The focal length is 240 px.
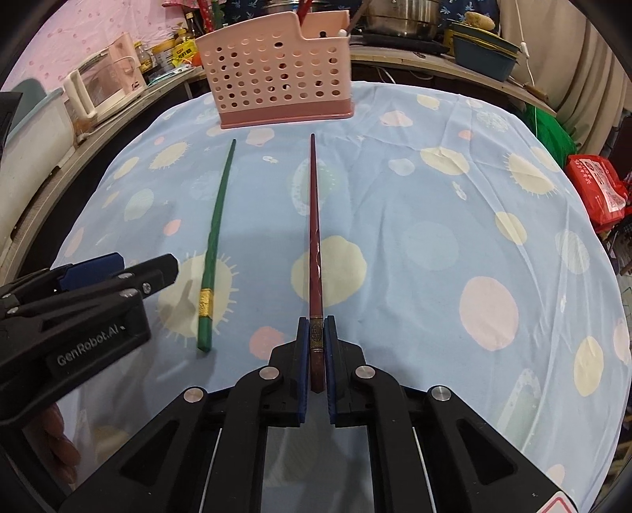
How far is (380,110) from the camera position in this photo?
260mm

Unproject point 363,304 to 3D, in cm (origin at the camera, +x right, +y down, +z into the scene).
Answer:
(2.6, 2.2, 13.3)

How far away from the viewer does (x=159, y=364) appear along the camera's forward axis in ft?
0.406

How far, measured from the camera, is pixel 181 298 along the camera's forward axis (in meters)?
0.148

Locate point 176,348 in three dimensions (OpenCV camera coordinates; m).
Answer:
(-0.089, 0.052, 0.129)

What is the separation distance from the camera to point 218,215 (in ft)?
0.602

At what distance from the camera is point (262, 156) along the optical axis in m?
0.225

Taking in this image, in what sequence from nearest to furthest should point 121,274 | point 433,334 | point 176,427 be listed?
point 176,427
point 121,274
point 433,334

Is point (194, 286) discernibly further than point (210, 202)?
No

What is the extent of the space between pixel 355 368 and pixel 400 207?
5.04 inches

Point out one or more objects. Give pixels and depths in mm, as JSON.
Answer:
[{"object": "dark red chopstick", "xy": [314, 221], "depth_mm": 165}, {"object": "spotted blue cloth", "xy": [435, 197], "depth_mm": 171}]

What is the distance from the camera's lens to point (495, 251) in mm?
140

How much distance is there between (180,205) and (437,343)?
23.5 centimetres

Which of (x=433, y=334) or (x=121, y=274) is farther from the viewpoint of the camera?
(x=433, y=334)

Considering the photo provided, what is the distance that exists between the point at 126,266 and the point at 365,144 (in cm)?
25.3

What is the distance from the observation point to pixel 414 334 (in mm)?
120

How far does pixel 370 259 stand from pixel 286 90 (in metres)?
0.230

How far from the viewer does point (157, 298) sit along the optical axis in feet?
0.490
